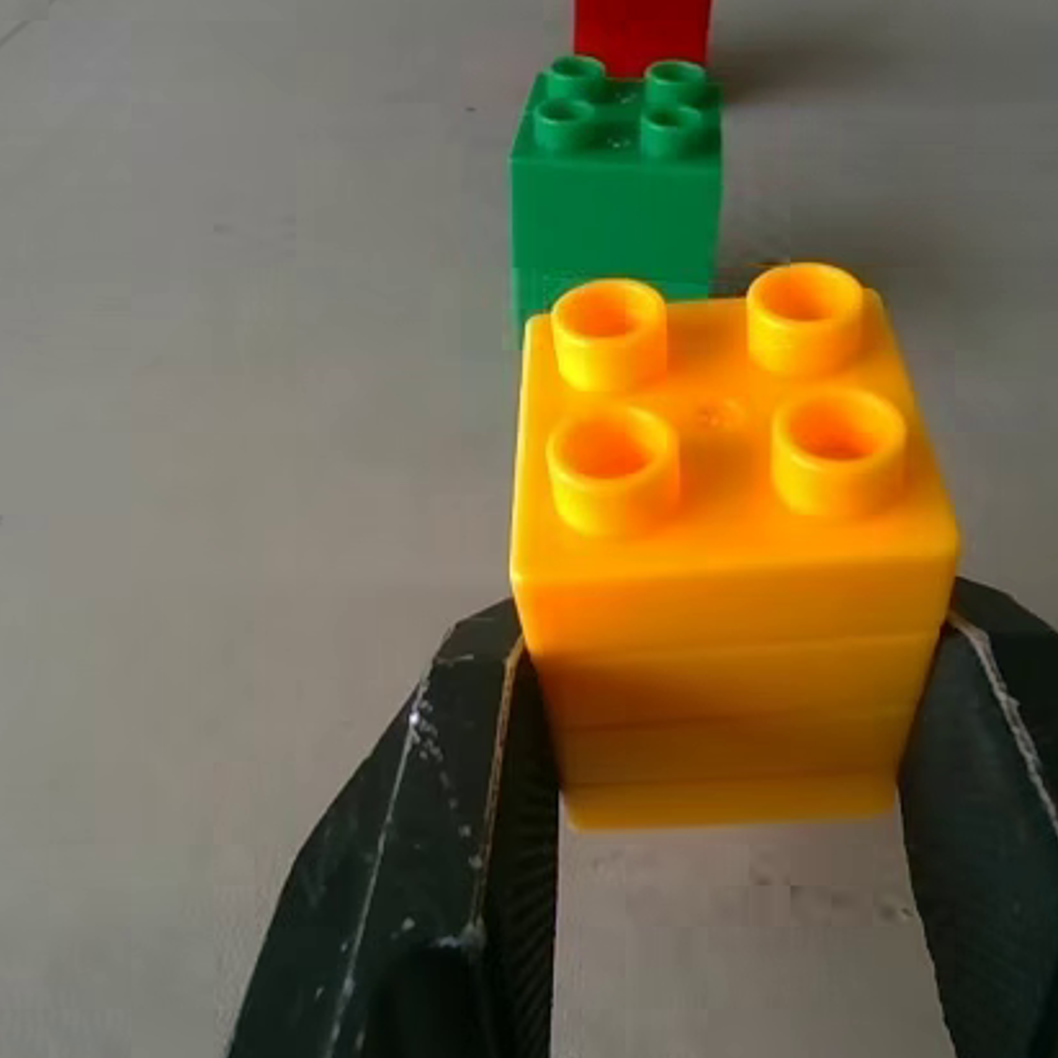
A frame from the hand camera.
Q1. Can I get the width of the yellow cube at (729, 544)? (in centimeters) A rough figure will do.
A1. about 3 centimeters

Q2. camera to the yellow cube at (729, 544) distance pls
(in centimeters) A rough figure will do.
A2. about 7 centimeters

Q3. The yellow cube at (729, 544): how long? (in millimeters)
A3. about 47 millimeters

